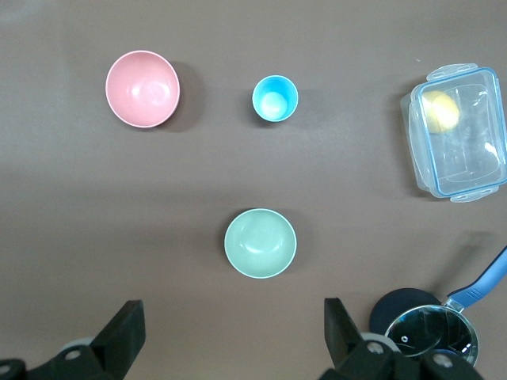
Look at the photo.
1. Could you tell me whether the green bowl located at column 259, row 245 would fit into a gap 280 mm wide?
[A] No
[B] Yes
B
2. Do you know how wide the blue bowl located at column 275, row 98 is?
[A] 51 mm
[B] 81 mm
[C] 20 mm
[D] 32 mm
B
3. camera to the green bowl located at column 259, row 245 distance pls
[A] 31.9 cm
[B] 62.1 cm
B
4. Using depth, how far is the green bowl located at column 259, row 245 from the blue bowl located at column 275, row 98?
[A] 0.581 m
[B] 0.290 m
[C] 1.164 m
B
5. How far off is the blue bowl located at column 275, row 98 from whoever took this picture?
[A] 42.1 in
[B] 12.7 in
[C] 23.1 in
C
